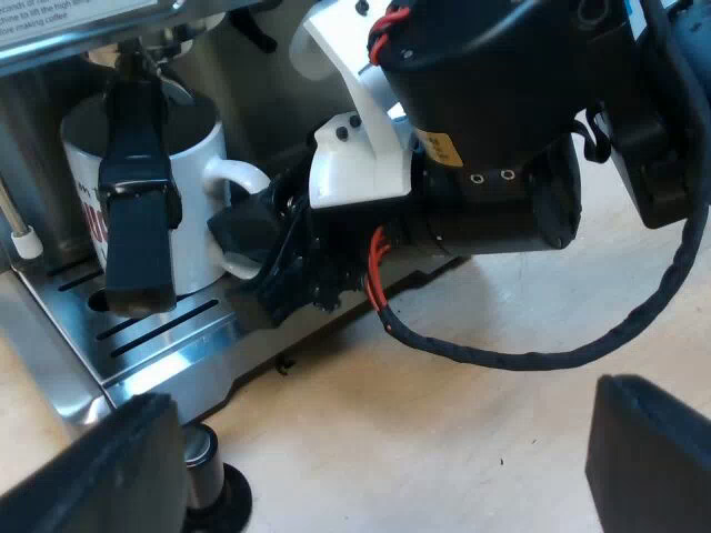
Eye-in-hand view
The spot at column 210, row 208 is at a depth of 36 cm.
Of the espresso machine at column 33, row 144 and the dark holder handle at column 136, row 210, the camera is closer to the dark holder handle.
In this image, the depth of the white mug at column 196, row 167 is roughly 34 cm.
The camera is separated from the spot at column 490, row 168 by 24 cm.
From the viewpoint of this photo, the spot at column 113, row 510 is 9 cm away.
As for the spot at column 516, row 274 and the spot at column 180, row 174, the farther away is the spot at column 516, row 274.
